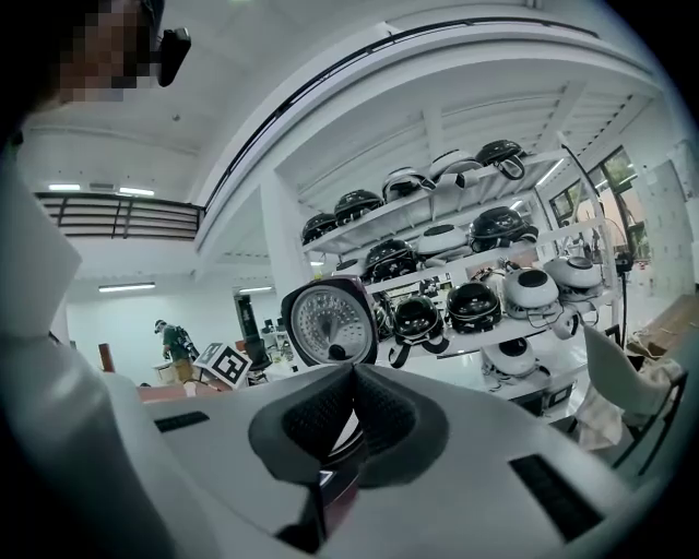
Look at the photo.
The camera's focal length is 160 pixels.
Between the point at (299, 283) and the point at (401, 233), the one closer to the camera is the point at (299, 283).
The segment joining the point at (270, 189) and the point at (315, 335) has a length of 1.4 m.
The estimated depth of the point at (315, 335) from the camera is 0.4 m.
For the point at (453, 174) versus the point at (350, 330), the deeper object is the point at (453, 174).
The point at (401, 233) lies at a distance from the point at (299, 283) of about 1.0 m.
